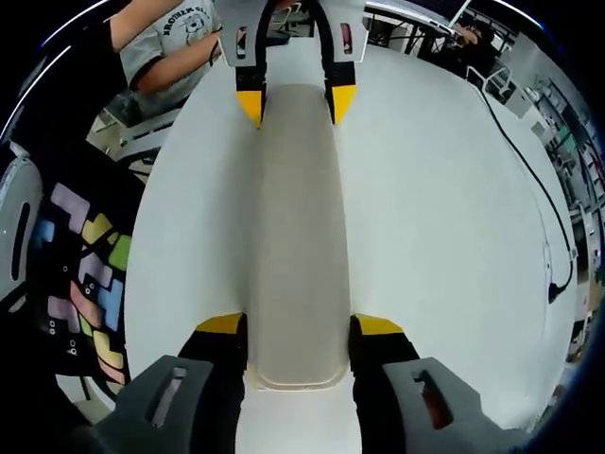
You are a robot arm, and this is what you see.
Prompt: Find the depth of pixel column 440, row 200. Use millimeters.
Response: About 151 mm.

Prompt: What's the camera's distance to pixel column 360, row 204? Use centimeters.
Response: About 14.8 cm.

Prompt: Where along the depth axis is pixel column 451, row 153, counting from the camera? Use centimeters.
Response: About 17.1 cm.

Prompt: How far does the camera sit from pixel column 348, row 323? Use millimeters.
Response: About 92 mm.

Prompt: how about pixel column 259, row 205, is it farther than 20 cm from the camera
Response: No.

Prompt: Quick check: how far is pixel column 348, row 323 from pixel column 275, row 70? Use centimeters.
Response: About 29.9 cm.

